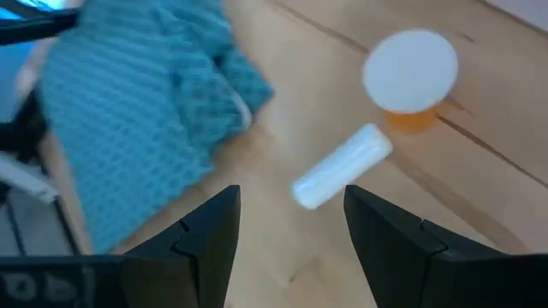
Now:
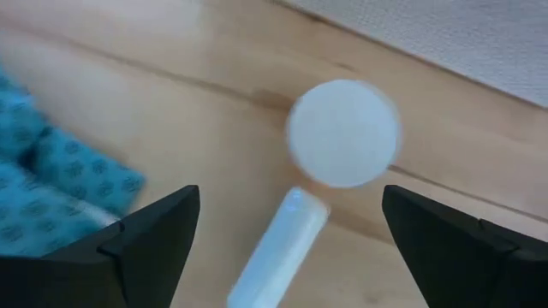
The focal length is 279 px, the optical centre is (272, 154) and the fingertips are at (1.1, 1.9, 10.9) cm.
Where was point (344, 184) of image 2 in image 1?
[401, 109]
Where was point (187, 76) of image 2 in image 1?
[327, 26]
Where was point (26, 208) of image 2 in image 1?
[210, 82]
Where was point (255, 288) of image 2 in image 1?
[315, 181]
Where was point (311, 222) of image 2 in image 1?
[372, 148]
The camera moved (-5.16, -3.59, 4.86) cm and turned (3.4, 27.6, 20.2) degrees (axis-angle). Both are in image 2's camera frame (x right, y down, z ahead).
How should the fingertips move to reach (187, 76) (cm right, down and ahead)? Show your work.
In image 1: (327, 26)
Lens distortion: small
With the camera's turn undone = (327, 26) rotated by (-3.4, -27.6, -20.2) degrees = (145, 51)
Parallax in x = 145 - 187 = -42 px
Pixels from centre = 145 - 272 = -127 px
Depth = (focal length * move right - pixels from centre * move ahead) / parallax = (279 * (-5.16) - (-127) * 4.86) / (-42) = (-1439.64 - (-617.22)) / (-42) = -822.42 / (-42) = 19.6 cm
Right of the camera = (x - centre x) * depth / focal length = (187 - 272) * 19.6 / 279 = -6.0 cm
Down from the camera = (y - centre y) * depth / focal length = (76 - 154) * 19.6 / 279 = -5.5 cm
Offset = (right, down, depth) - fingertips = (-6.0, -5.5, 19.6) - (1.1, 1.9, 10.9) = (-7.1, -7.4, 8.7) cm
If I closed now, would that point be between the fingertips? no
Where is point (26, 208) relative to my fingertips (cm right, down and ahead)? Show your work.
In image 1: (210, 82)
Lens distortion: small
With the camera's turn undone = (210, 82) rotated by (-3.4, -27.6, -20.2) degrees = (14, 142)
Parallax in y = 142 - 208 = -66 px
Pixels from centre = 142 - 154 = -12 px
Depth = (focal length * move down - pixels from centre * move ahead) / parallax = (279 * (-3.59) - (-12) * 4.86) / (-66) = (-1001.61 - (-58.32)) / (-66) = -943.29 / (-66) = 14.3 cm
Right of the camera ≈ -12.8 cm
Down from the camera ≈ 2.8 cm
Offset = (right, down, depth) - fingertips = (-12.8, 2.8, 14.3) - (1.1, 1.9, 10.9) = (-13.9, 0.9, 3.4) cm
If I closed now, would that point be between the fingertips? no
